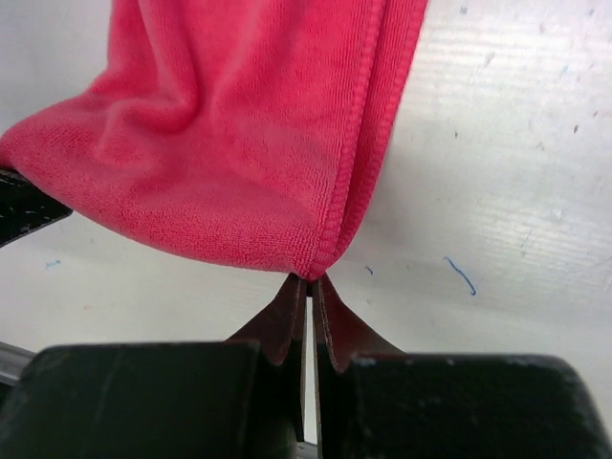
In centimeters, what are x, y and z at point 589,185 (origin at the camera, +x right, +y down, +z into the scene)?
(11.6, -2.1, 15.6)

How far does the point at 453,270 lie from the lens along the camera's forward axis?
7.18 inches

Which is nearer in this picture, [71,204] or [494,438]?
[494,438]

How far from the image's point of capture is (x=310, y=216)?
0.145 meters

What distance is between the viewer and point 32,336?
28.2cm

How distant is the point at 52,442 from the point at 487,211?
6.87 inches

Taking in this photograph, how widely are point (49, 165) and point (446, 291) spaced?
0.598 ft

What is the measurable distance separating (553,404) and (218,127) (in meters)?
0.171

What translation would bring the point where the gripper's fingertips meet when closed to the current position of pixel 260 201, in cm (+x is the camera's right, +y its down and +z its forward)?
(-2.0, -3.2, 0.4)

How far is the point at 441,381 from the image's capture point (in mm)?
32

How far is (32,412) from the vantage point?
3.0cm

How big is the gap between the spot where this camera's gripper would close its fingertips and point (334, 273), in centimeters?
5.2

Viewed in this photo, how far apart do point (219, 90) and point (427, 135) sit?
96 millimetres

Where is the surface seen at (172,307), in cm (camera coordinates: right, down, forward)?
(-8.9, 4.5, 23.7)

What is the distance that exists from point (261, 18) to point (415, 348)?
6.88 inches

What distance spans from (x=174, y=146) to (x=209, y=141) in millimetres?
16

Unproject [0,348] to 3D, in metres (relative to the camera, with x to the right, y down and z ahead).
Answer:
(-0.249, 0.090, 0.296)

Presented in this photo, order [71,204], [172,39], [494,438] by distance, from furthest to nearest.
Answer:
[172,39] > [71,204] > [494,438]

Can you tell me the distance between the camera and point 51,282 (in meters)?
0.260

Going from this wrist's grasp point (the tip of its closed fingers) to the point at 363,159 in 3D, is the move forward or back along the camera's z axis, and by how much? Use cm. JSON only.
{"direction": "forward", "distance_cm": 2.1}

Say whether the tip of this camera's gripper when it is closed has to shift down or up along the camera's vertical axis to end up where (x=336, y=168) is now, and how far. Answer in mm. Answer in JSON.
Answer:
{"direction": "up", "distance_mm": 46}

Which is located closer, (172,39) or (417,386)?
(417,386)

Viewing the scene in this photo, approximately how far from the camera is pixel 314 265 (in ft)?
0.446

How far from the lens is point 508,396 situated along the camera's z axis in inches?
1.22

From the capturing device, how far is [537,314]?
7.01 inches

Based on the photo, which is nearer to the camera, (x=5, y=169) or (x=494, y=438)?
(x=494, y=438)

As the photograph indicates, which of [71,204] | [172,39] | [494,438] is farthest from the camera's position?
[172,39]
